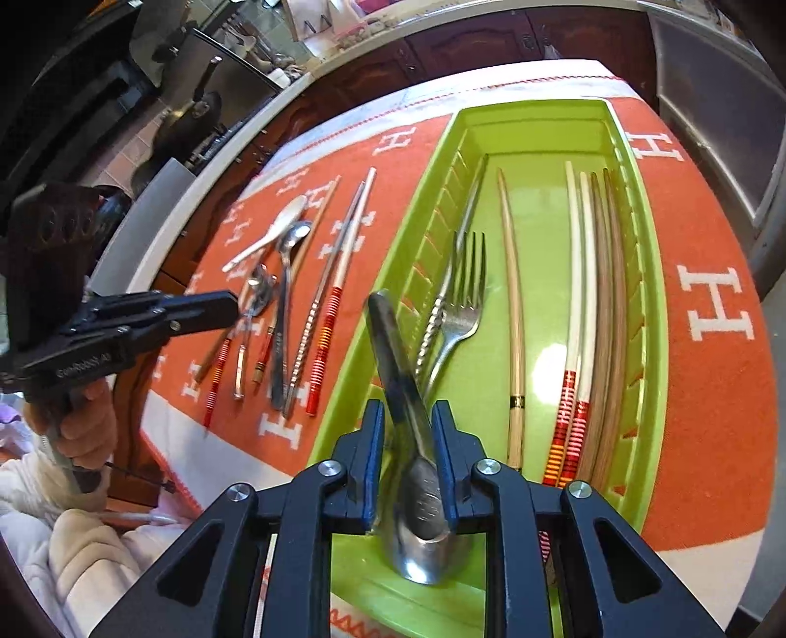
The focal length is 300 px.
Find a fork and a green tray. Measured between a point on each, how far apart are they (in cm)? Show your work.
Fork: at (465, 306), depth ≈ 16.7 cm
Green tray: at (528, 138), depth ≈ 19.0 cm
Gap across the image ≈ 15.8 cm
Depth gap = 19.0 - 16.7 = 2.3 cm
Total distance = √(gap across the image² + depth gap²) = √(15.8² + 2.3²) = 16.0 cm
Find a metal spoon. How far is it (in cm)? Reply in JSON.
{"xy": [298, 229], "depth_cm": 28.4}
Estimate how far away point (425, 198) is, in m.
0.17
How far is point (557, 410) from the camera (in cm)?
12.4
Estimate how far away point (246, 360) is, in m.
0.25
